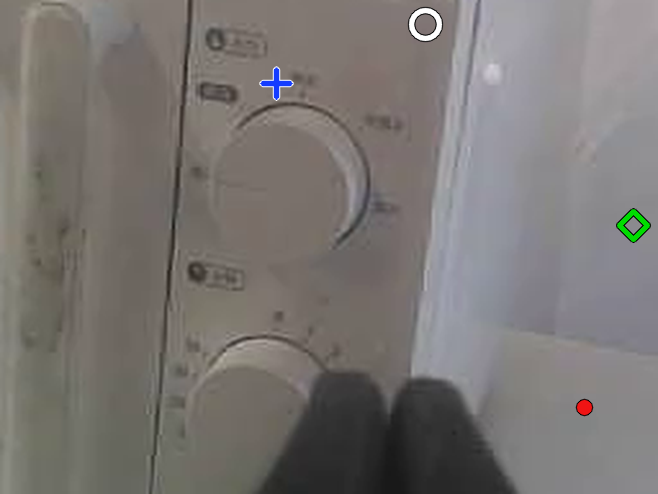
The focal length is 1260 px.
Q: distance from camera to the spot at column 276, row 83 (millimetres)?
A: 341 millimeters
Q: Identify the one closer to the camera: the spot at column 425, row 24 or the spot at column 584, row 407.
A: the spot at column 425, row 24
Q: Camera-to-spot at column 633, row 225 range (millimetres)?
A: 695 millimeters
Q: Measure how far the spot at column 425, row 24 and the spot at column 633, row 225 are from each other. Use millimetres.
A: 397 millimeters
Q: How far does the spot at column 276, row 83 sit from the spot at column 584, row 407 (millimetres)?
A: 327 millimeters
